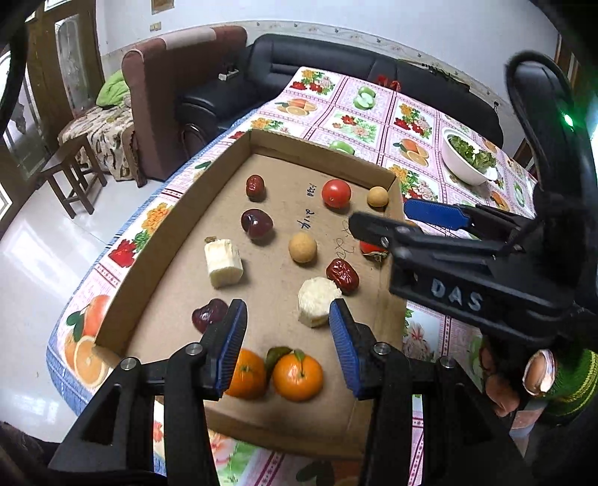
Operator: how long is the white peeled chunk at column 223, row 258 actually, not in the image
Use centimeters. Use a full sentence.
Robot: The longest side of the white peeled chunk at column 223, row 258 is approximately 3.7 cm.
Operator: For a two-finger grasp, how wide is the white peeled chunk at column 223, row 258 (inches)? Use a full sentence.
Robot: The physical width of the white peeled chunk at column 223, row 258 comes out to 1.0 in.
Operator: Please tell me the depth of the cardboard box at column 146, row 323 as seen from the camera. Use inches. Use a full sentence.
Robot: The range from the camera to the cardboard box at column 146, row 323 is 6.3 in.
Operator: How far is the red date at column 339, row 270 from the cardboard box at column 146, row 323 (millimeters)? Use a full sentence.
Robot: The actual distance between the red date at column 339, row 270 and the cardboard box at column 146, row 323 is close to 172 mm.
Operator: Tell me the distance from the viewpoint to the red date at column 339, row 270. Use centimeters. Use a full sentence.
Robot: The camera sees the red date at column 339, row 270 at a depth of 19.0 cm.
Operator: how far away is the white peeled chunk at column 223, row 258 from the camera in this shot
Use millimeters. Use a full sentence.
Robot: The range from the camera to the white peeled chunk at column 223, row 258 is 170 mm.
